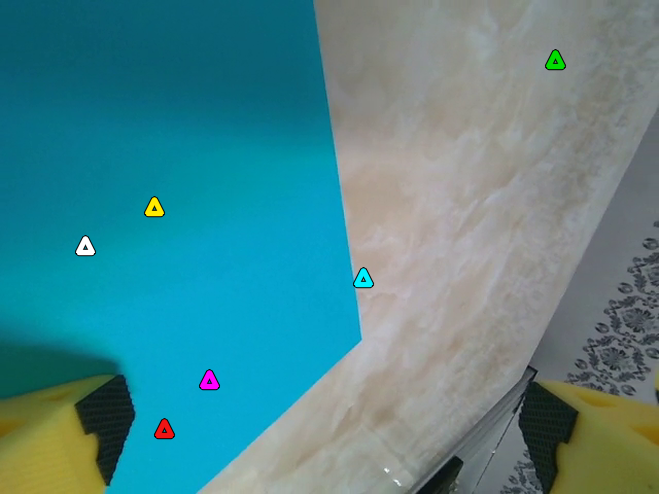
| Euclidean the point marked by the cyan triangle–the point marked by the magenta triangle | 6.4 centimeters |
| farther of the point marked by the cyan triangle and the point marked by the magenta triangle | the point marked by the cyan triangle |
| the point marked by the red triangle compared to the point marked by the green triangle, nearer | the point marked by the red triangle |
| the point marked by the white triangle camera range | 7.6 centimeters |
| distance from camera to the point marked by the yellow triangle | 8.2 centimeters |
